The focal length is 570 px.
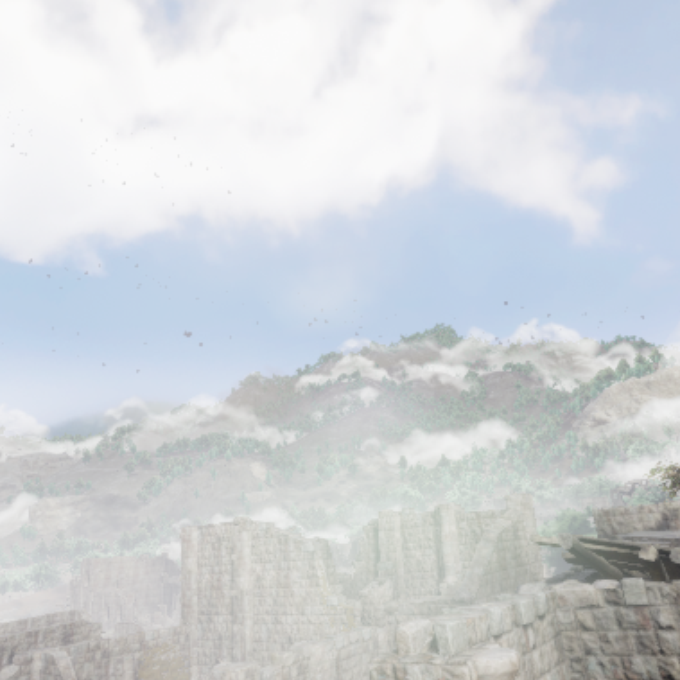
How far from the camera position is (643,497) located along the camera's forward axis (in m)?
68.0

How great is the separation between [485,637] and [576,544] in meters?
5.50

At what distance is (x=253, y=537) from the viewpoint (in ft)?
115

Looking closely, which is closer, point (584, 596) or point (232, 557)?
point (584, 596)

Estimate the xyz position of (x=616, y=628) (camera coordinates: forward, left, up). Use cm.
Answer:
(1073, -525, -559)

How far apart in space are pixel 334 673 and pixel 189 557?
1623cm

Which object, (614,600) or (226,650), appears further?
(226,650)

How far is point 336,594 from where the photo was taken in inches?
1301

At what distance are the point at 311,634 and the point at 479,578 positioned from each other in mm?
9971

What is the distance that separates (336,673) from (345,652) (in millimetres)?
1433

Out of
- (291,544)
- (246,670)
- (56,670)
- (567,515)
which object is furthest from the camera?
(567,515)

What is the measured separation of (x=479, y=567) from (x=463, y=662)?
24.4 metres

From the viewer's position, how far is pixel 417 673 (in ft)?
21.9

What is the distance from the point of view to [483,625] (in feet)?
25.8

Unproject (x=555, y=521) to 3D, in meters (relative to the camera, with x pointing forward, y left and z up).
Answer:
(72.10, -27.34, -23.75)

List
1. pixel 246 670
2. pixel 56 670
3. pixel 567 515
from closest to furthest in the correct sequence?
pixel 246 670, pixel 56 670, pixel 567 515

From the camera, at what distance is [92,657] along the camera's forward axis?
30.8 metres

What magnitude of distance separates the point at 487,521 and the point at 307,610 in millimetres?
12526

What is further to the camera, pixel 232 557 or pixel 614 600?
pixel 232 557

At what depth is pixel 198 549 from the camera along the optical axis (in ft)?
124

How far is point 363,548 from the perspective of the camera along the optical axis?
4097 cm

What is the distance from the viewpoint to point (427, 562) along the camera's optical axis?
37823 mm

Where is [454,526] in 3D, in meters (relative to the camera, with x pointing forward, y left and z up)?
(37.07, -7.50, -12.55)
